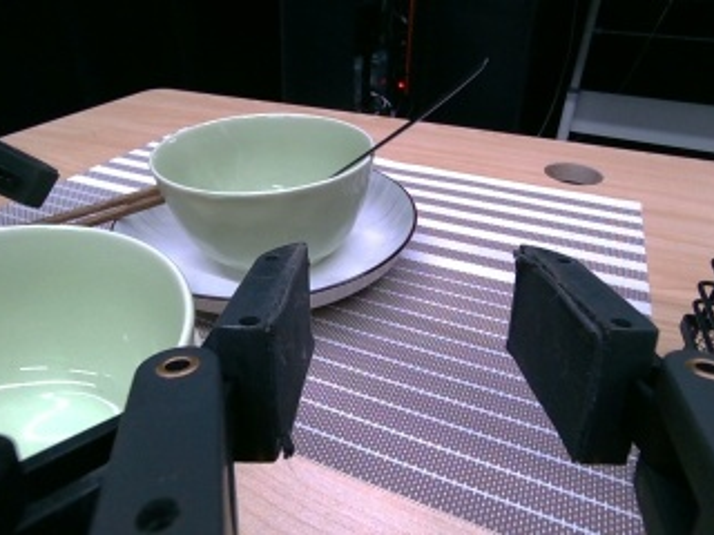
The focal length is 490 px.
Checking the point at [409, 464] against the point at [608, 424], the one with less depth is the point at [608, 424].
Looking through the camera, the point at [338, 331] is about 0.251 meters away.
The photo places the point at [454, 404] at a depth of 0.211 meters.
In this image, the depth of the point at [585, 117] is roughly 1.653 meters.
